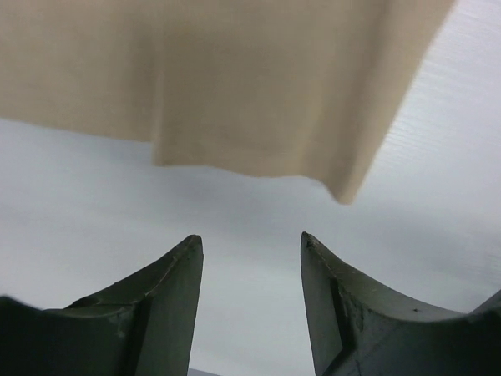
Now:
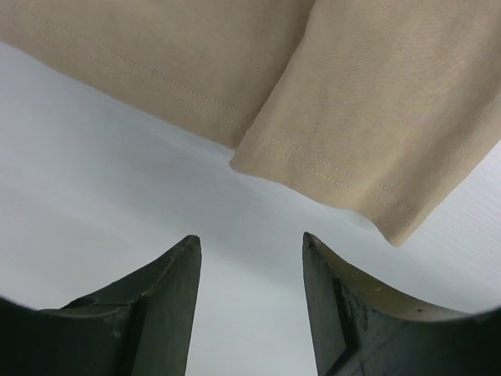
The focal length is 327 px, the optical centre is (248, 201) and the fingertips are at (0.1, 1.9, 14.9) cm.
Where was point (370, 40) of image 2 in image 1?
out of view
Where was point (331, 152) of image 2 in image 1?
[248, 123]
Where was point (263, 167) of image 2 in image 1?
[180, 154]
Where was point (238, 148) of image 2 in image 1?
[153, 141]
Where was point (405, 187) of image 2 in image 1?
[339, 138]
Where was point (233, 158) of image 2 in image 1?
[151, 152]
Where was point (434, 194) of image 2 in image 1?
[366, 138]
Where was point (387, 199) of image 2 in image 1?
[327, 155]
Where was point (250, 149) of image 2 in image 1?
[160, 140]
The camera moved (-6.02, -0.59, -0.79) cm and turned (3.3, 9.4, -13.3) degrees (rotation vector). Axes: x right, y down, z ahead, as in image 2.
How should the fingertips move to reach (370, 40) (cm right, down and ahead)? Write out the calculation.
Match in image 1: out of view, so can't triangulate
Depth by eye: about 14.4 cm
Right of the camera = (x - centre x) * depth / focal length = (370 - 248) * 14.4 / 327 = 5.4 cm
Down from the camera = (y - centre y) * depth / focal length = (40 - 201) * 14.4 / 327 = -7.1 cm
Offset = (right, down, depth) - fingertips = (5.4, -7.1, 14.4) - (0.1, 1.9, 14.9) = (5.3, -9.0, -0.5) cm
Would the fingertips close on that exact spot? no
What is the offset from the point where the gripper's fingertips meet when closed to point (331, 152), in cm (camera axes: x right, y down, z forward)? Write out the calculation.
Match in image 1: (248, 123)
Lens distortion: small
With the camera's turn undone = (248, 123) rotated by (-3.3, -9.4, 13.3) degrees = (211, 138)
Disparity in x = 211 - 331 = -120 px
Pixels from centre = 211 - 248 = -37 px
Depth = (focal length * move right - pixels from centre * move ahead) / disparity = (327 * (-6.02) - (-37) * (-0.79)) / (-120) = (-1968.54 - 29.23) / (-120) = -1997.77 / (-120) = 16.6 cm
Right of the camera = (x - centre x) * depth / focal length = (331 - 248) * 16.6 / 327 = 4.2 cm
Down from the camera = (y - centre y) * depth / focal length = (152 - 201) * 16.6 / 327 = -2.5 cm
Offset = (right, down, depth) - fingertips = (4.2, -2.5, 16.6) - (0.1, 1.9, 14.9) = (4.1, -4.4, 1.7) cm
Would the fingertips close on that exact spot? no
